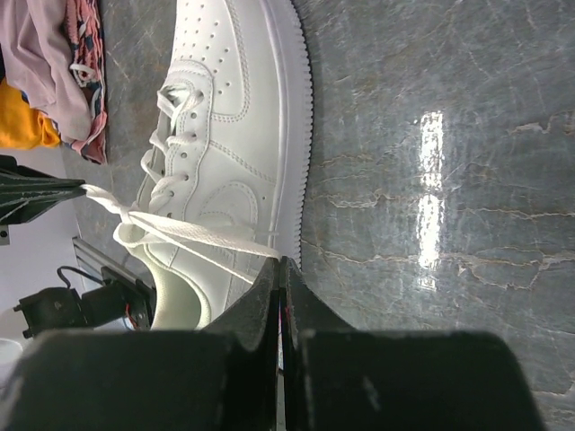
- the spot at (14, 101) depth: 23.7 inches
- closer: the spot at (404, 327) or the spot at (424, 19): the spot at (424, 19)
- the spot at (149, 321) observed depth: 21.9 inches
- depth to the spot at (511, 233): 6.8 inches
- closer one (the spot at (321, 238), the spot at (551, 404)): the spot at (551, 404)
